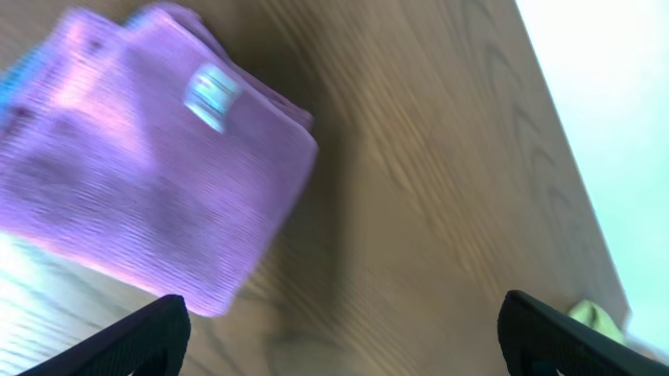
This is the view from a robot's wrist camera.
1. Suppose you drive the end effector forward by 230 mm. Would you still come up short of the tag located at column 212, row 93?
nope
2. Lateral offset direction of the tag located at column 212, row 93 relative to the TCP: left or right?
left
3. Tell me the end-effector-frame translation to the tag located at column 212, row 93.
left by 69 mm, then up by 37 mm, then forward by 124 mm
